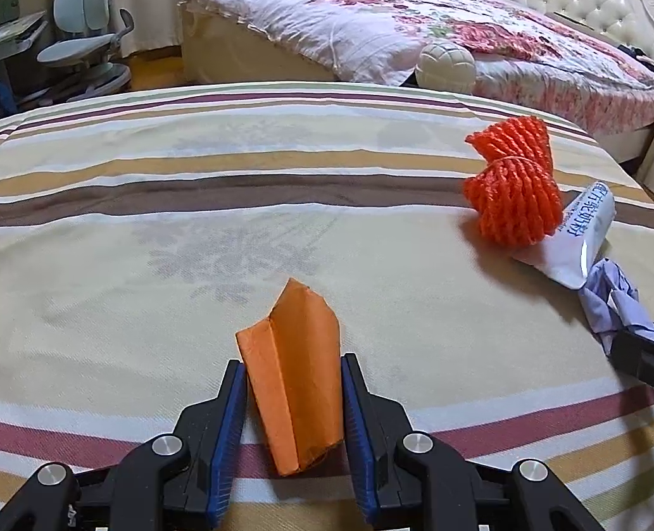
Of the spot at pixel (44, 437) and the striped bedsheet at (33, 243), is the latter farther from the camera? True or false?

true

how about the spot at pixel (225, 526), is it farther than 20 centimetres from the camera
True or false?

false

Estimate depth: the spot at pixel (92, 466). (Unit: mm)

Roughly 99 millimetres from the viewpoint.

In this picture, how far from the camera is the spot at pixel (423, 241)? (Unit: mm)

It's roughly 189 millimetres from the lens.

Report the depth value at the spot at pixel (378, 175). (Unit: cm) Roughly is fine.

Its depth is about 23 centimetres.

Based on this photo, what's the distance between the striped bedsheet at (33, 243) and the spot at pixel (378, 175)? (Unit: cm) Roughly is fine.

Straight line: 20 centimetres.

